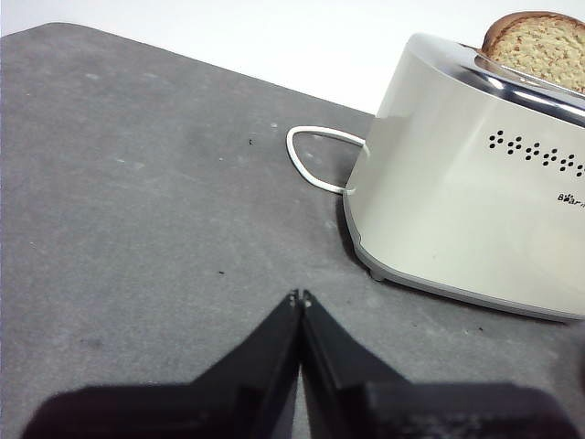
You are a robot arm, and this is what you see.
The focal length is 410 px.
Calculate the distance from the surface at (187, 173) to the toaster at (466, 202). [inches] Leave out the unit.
10.2
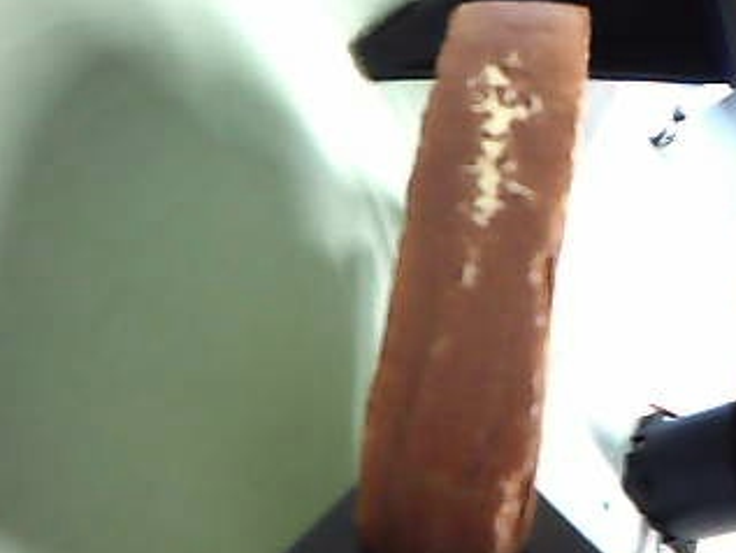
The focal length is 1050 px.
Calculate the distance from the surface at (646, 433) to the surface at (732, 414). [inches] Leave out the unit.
2.3
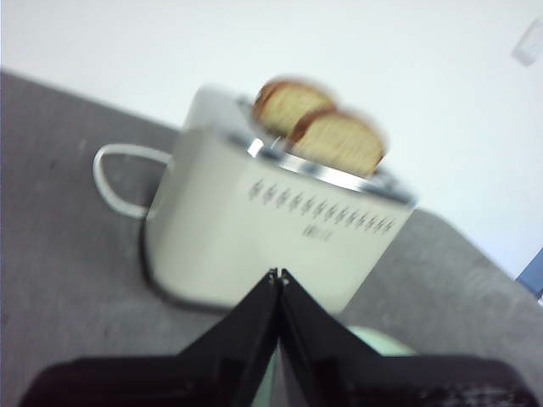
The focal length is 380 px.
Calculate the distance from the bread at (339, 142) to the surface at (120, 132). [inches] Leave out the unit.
18.1
